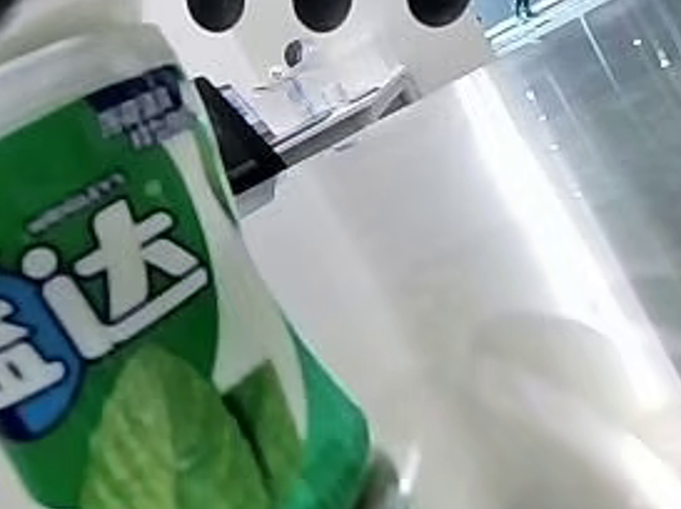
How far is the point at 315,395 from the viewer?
0.420 ft

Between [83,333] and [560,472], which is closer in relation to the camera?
[83,333]

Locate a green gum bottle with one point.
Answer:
(165, 395)

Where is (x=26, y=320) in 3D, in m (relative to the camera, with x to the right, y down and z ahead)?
(-0.041, 0.009, 0.101)

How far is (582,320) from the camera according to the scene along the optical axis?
0.788ft

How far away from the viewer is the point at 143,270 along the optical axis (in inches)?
4.18

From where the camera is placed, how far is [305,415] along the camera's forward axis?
0.125 metres

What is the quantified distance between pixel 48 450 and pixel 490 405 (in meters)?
0.133

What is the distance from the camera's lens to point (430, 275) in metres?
0.253

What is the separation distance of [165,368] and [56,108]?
0.128 feet

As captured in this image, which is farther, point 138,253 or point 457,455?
point 457,455

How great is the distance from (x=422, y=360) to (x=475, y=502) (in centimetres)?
4.5

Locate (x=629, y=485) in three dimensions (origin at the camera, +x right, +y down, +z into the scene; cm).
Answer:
(6.5, 5.1, 19.5)

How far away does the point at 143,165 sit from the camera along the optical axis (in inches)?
4.10

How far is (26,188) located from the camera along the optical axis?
96mm

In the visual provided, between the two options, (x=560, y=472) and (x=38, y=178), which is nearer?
(x=38, y=178)

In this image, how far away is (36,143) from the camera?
3.77 inches
